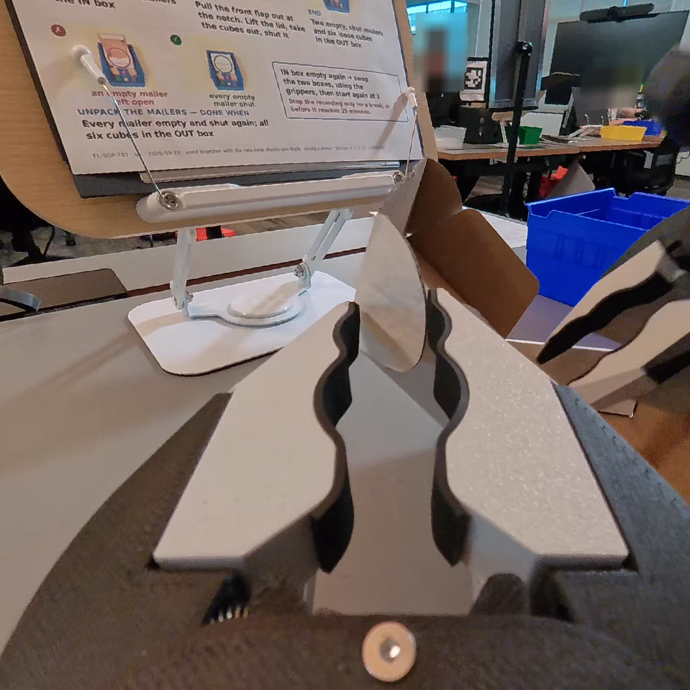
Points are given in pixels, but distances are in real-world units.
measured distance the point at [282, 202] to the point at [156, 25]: 5.1 in
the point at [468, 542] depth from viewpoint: 2.7 in
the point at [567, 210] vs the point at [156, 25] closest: the point at [156, 25]
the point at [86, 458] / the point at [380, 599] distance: 8.0 in
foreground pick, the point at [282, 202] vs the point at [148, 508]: the point at [148, 508]
